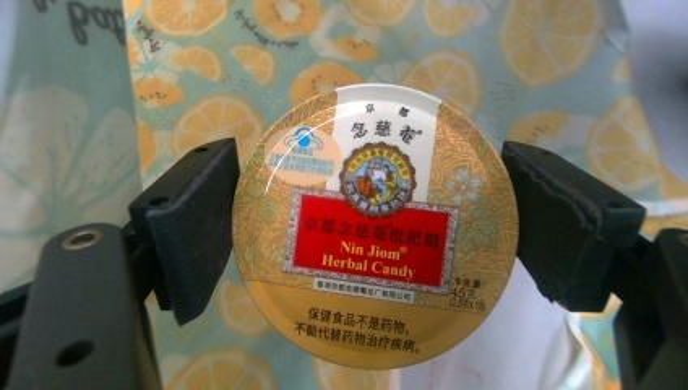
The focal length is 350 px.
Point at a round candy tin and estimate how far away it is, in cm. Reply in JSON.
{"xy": [375, 220], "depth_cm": 7.8}
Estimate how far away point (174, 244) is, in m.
0.07
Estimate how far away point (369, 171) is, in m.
0.08
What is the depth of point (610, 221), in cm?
6.4
